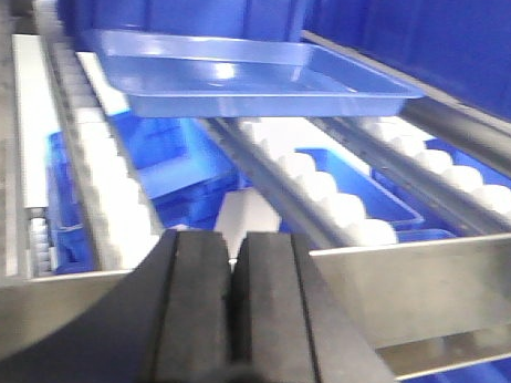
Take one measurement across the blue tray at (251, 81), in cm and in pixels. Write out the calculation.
Real span ≈ 31.3 cm
Opposite edges: (105, 71), (421, 93)
Span in pixels = √((421 - 105)² + (93 - 71)²) = 317 px
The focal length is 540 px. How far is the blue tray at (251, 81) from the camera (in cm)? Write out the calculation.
Depth = focal length × real span / span in pixels = 540 × 31.3 / 317 = 53.3 cm
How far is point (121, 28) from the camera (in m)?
0.72
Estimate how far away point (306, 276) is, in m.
0.10
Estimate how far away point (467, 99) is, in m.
0.69
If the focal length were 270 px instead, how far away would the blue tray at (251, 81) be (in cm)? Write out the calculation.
Depth = focal length × real span / span in pixels = 270 × 31.3 / 317 = 26.7 cm
